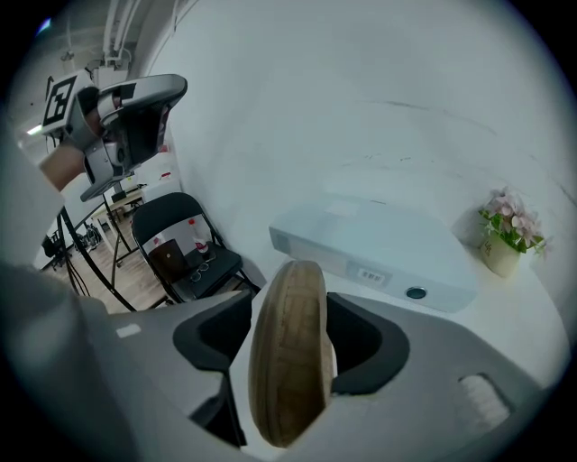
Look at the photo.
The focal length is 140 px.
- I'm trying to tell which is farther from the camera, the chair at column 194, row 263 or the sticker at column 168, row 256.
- the chair
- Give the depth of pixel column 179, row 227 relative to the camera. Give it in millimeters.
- approximately 790 mm
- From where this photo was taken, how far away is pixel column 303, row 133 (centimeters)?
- approximately 34.0 cm
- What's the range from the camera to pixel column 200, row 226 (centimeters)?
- approximately 84.0 cm
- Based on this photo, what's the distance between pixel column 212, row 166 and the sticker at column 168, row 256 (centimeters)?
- approximately 54.3 cm
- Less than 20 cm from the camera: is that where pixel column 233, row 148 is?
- nope
